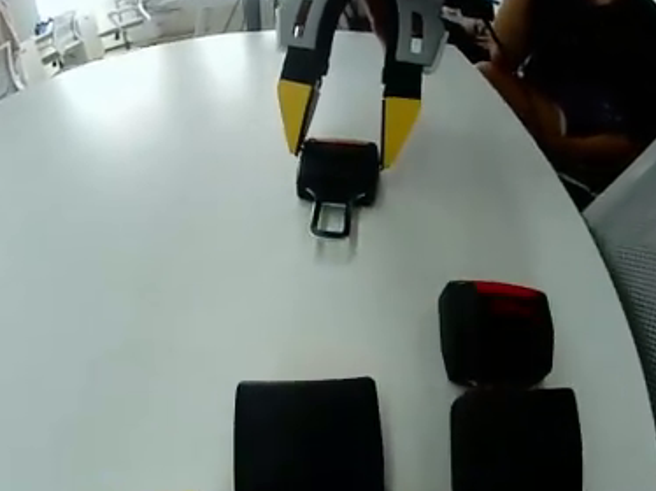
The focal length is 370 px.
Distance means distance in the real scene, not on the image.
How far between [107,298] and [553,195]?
1.007 ft

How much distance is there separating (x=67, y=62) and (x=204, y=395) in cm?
375.8

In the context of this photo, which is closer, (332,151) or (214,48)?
(332,151)

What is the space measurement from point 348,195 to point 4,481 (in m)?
0.234

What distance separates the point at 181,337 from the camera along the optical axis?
15.3cm

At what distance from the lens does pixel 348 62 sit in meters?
0.430

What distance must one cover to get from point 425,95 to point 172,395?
13.87 inches

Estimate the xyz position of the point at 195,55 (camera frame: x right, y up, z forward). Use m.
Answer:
(-0.181, 0.287, 0.468)

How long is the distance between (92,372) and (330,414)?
114mm

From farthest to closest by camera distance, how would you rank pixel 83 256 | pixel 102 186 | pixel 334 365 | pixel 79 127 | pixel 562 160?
pixel 562 160
pixel 79 127
pixel 102 186
pixel 83 256
pixel 334 365

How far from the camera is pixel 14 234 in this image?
20.4 centimetres

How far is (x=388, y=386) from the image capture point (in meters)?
0.143

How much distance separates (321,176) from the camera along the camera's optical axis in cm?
20.9

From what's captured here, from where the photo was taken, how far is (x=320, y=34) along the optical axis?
19.7 cm

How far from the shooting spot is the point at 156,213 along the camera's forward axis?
0.211 metres

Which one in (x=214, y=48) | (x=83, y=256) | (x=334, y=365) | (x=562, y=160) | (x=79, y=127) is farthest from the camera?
(x=562, y=160)

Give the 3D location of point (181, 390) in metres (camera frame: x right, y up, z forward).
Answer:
(-0.061, -0.058, 0.136)

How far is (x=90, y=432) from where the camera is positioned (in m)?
0.118

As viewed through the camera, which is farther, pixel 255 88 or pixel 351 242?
pixel 255 88

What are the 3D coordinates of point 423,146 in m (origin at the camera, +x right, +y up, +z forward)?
(0.074, 0.078, 0.275)

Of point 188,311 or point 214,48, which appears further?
point 214,48

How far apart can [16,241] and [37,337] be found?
0.102 metres

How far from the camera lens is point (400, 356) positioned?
15.3 centimetres
